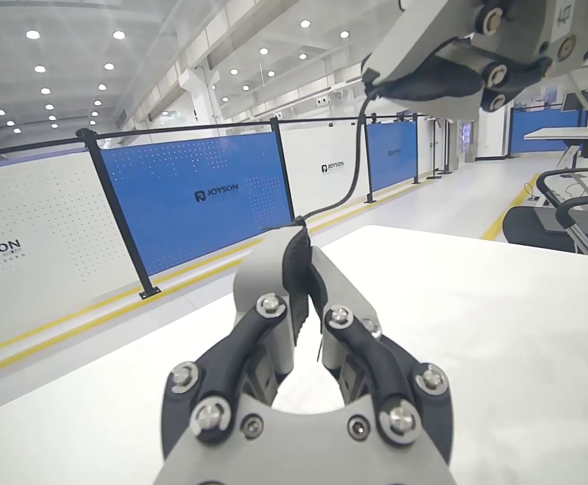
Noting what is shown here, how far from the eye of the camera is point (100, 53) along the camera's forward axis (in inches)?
164.25

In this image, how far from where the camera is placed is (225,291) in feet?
5.922

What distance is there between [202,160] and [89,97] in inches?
219.07

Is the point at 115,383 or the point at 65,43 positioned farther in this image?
the point at 65,43

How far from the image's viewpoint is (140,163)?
1.795 m

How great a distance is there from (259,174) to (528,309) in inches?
88.74

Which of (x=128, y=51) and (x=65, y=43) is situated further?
(x=128, y=51)

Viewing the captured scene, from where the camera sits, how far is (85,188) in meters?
1.631

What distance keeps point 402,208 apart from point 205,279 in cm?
221.0

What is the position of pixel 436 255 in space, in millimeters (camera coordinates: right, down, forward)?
(300, 27, 527)

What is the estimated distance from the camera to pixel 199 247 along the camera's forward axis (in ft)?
7.084

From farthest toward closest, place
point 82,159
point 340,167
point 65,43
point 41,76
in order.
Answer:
1. point 41,76
2. point 65,43
3. point 340,167
4. point 82,159

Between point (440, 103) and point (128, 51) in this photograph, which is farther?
point (128, 51)

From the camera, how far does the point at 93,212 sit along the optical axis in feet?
5.501

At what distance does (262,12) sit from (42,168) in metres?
4.490

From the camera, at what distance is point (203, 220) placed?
2.137 m

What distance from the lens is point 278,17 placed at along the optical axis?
4.500 metres

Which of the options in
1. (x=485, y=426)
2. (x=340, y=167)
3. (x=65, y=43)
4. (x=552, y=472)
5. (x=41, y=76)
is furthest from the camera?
(x=41, y=76)

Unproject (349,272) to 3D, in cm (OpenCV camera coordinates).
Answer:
(11.6, 6.3, 52.8)

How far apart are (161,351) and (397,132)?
149.84 inches

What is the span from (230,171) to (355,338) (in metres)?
2.290

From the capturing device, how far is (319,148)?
2750mm

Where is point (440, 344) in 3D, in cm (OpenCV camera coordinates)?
(18.4, 12.8, 30.9)
